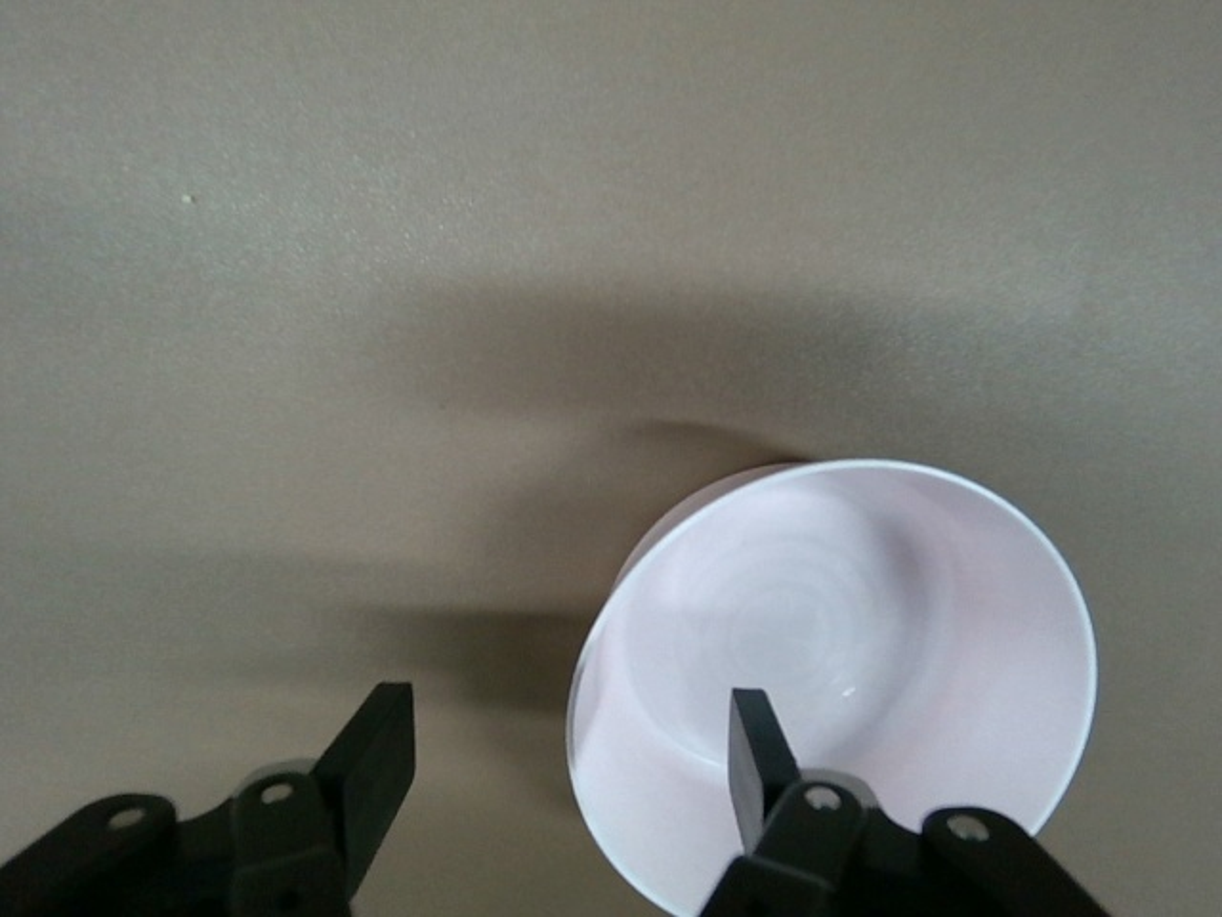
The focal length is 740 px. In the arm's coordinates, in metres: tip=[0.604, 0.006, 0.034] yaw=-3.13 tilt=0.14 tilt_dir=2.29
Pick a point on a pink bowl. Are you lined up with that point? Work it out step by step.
Pink bowl: at (860, 631)
Where the gripper would land: (570, 744)
Offset right in the image ≈ 0.080 m
Offset up in the image ≈ 0.007 m
Image right, in the arm's axes = (cos(yaw), sin(yaw)) = (cos(-3.13), sin(-3.13)) = (-1.000, -0.012)
Image up, in the arm's axes = (-sin(yaw), cos(yaw)) = (0.012, -1.000)
Move = offset right × image right + offset up × image up = 0.080 × (-1.000, -0.012) + 0.007 × (0.012, -1.000) = (-0.080, -0.008) m
Goal = tip + move = (0.604, 0.006) + (-0.080, -0.008) = (0.524, -0.002) m
Length of the move = √((-0.080)² + (-0.008)²) = 0.080 m
Lined up (within 0.02 m)? 0.080 ≥ 0.02, so no
